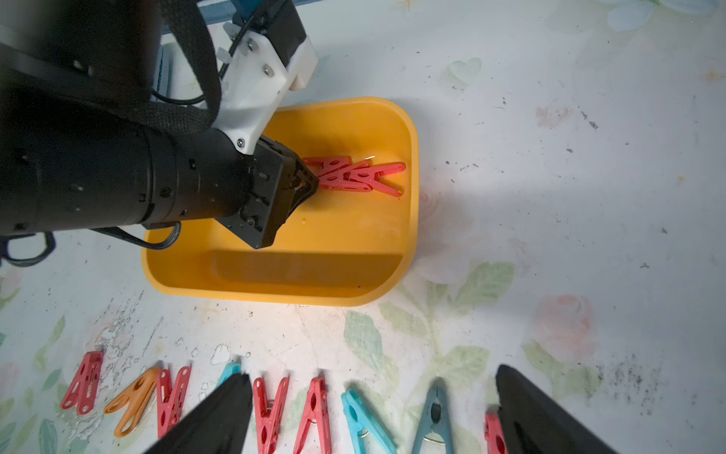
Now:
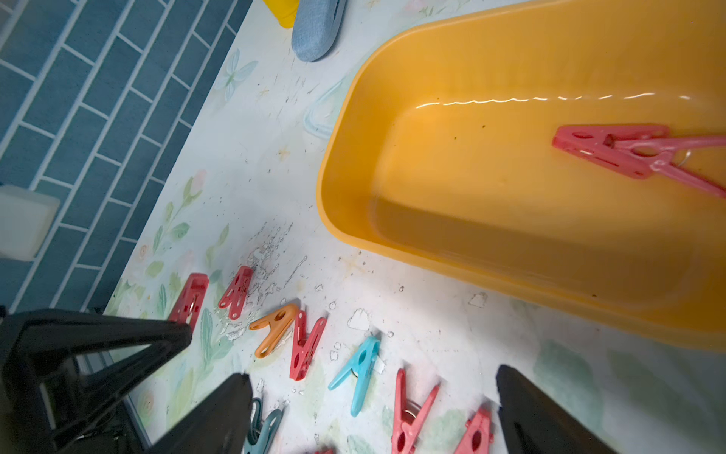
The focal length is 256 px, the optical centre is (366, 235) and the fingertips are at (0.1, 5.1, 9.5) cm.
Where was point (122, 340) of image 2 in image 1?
out of view
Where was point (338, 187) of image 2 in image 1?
[169, 253]
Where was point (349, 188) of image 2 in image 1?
[184, 251]
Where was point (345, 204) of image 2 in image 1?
[182, 265]
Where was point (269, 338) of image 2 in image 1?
[129, 411]
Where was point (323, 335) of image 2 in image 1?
[190, 383]
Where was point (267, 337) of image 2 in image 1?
[127, 411]
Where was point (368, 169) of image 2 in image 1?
[202, 230]
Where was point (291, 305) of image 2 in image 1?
[151, 369]
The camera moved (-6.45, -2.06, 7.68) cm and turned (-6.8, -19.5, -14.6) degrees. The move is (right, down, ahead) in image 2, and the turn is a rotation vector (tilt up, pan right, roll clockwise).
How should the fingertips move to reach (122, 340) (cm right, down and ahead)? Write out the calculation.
Same point in image 1: out of view, so can't triangulate
Estimated depth ≈ 15.2 cm
Right of the camera ≈ -14.6 cm
Down from the camera ≈ 5.8 cm
From the fingertips = (right, down, depth) − fingertips = (-14.6, 5.8, 15.2) − (0.1, 5.1, 9.5) = (-14.7, 0.7, 5.7) cm
Is that point where the fingertips would close? no
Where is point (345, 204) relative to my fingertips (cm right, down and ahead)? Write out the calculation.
Same point in image 1: (182, 265)
Lens distortion: small
Without the rotation = (182, 265) rotated by (6.8, 19.5, 14.6) degrees = (293, 202)
Disparity in x = 293 − 345 = -52 px
Pixels from centre = 293 − 366 = -73 px
Depth = (focal length × move right − pixels from centre × move ahead) ÷ disparity = (256 × (-6.45) − (-73) × 7.68) ÷ (-52) = (-1651.2 − (-560.64)) ÷ (-52) = -1090.56 ÷ (-52) = 21.0 cm
Right of the camera = (x − centre x) × depth ÷ focal length = (345 − 366) × 21.0 ÷ 256 = -1.7 cm
Down from the camera = (y − centre y) × depth ÷ focal length = (204 − 235) × 21.0 ÷ 256 = -2.5 cm
From the fingertips = (right, down, depth) − fingertips = (-1.7, -2.5, 21.0) − (0.1, 5.1, 9.5) = (-1.8, -7.6, 11.5) cm
Is that point where the fingertips would close? no
